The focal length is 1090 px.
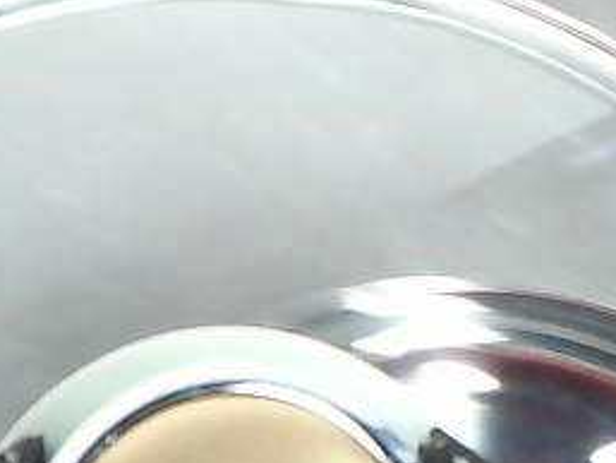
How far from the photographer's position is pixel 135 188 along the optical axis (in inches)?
22.63

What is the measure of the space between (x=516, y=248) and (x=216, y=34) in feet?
0.817

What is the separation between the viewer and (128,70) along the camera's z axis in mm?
663

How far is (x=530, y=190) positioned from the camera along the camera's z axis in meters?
0.587

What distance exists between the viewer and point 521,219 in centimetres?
57.1

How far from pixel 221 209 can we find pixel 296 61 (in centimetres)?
14.6

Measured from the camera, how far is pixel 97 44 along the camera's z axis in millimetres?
691

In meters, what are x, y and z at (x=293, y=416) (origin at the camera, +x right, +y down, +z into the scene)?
(-0.001, 0.018, 0.107)

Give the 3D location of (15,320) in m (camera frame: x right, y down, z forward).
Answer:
(-0.147, 0.045, 0.538)

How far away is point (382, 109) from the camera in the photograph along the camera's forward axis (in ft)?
2.057

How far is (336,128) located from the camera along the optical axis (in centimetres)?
60.8

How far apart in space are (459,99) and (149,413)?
0.549 metres

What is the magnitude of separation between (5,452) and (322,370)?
3.8cm

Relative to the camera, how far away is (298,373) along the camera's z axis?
4.50 inches

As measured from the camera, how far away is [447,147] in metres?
0.605

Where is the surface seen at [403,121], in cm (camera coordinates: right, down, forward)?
(5.4, -6.2, 61.9)
